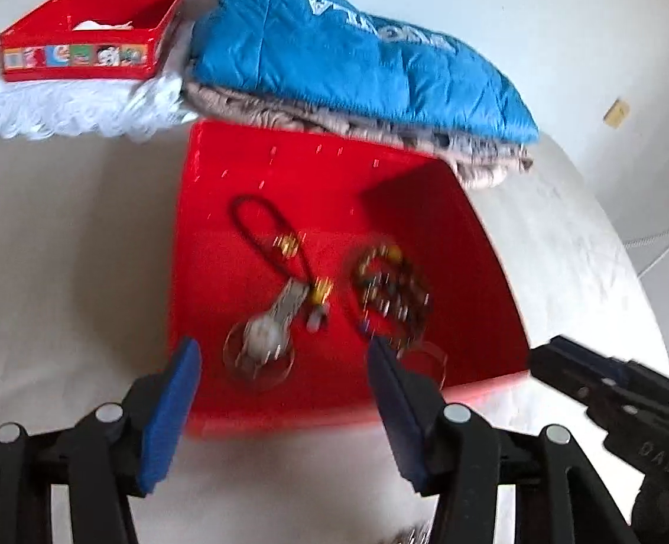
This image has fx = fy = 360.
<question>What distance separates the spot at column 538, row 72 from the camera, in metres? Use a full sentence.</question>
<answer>The z-distance from the camera to the spot at column 538, row 72 is 0.658 metres.</answer>
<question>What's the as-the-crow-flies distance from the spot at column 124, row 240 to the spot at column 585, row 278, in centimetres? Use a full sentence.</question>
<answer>Measured point to point, the spot at column 124, row 240 and the spot at column 585, row 278 are 59.6 centimetres apart.</answer>
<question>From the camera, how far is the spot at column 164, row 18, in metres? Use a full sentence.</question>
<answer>Looking through the camera, the spot at column 164, row 18 is about 0.327 metres away.</answer>
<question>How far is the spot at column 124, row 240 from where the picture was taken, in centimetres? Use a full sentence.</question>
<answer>The spot at column 124, row 240 appears at a camera distance of 25.4 centimetres.</answer>
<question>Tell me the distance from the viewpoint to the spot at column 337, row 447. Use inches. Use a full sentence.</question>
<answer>From the lens, the spot at column 337, row 447 is about 9.0 inches away.</answer>
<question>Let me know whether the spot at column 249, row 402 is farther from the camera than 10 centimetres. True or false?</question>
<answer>True.</answer>
